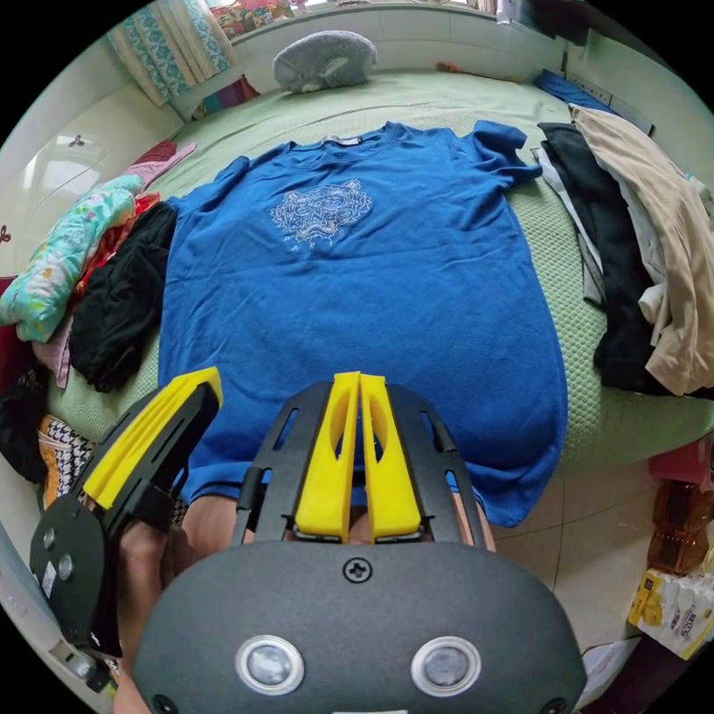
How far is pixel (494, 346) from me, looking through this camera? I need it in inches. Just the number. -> 6.9
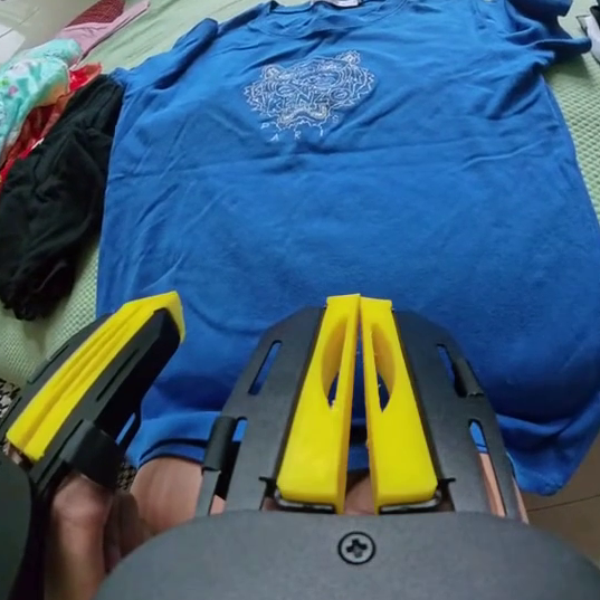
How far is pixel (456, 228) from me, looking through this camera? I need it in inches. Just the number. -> 7.0
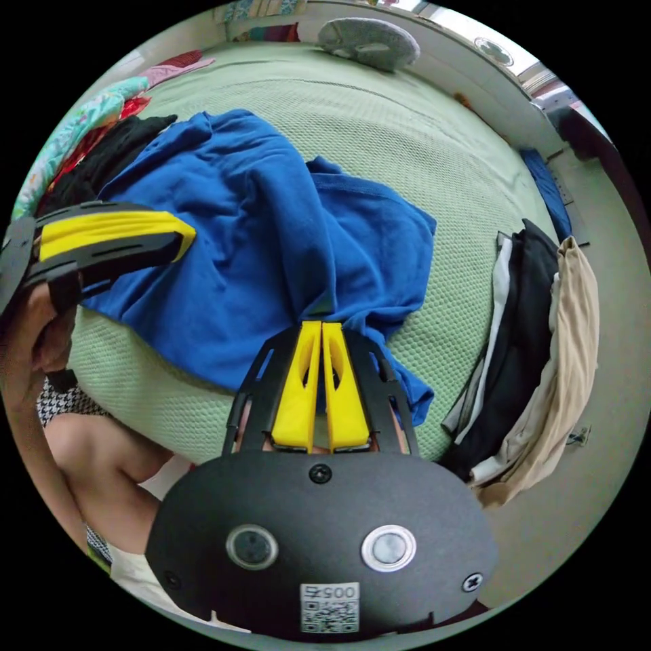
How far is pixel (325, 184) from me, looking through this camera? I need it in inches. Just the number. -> 5.8
